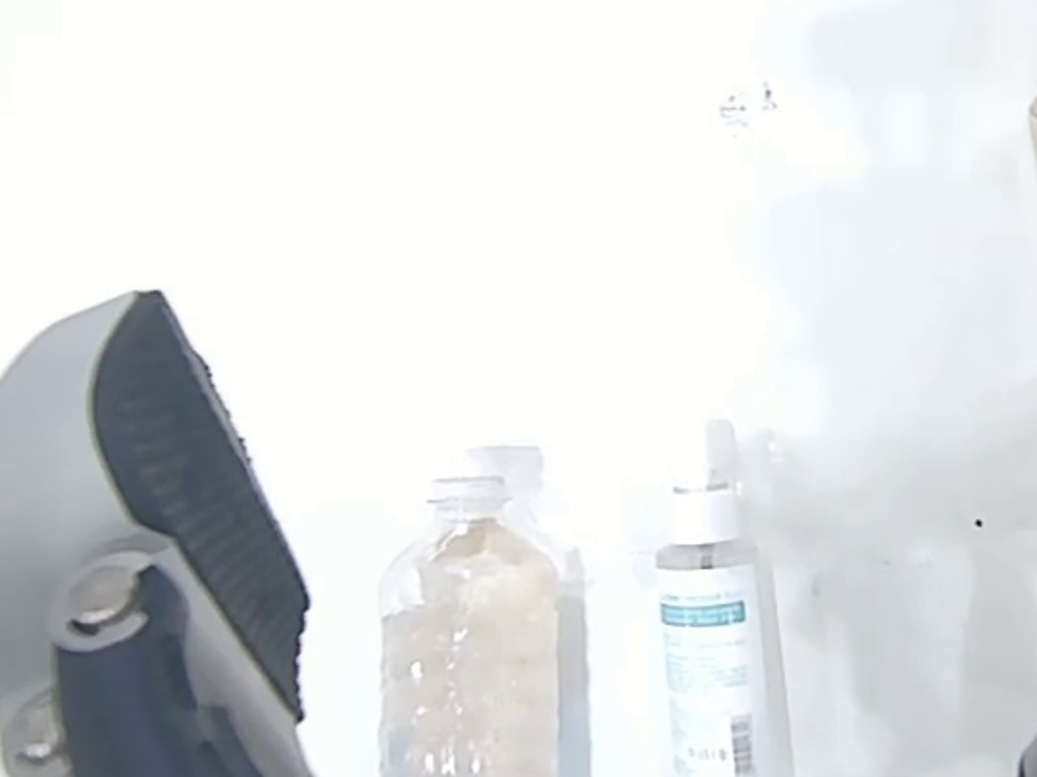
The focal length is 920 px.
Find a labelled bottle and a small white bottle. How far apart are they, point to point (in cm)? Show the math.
Labelled bottle: at (466, 735), depth ≈ 36.4 cm
Small white bottle: at (714, 579), depth ≈ 33.3 cm
Difference in the image plane ≈ 12.1 cm
Depth difference = 36.4 − 33.3 = 3.1 cm
Distance = √(difference in the image plane² + depth difference²) = √(12.1² + 3.1²) = 12.5 cm
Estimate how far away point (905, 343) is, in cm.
36.6
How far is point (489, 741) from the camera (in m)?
0.365
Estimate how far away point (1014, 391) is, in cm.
35.9
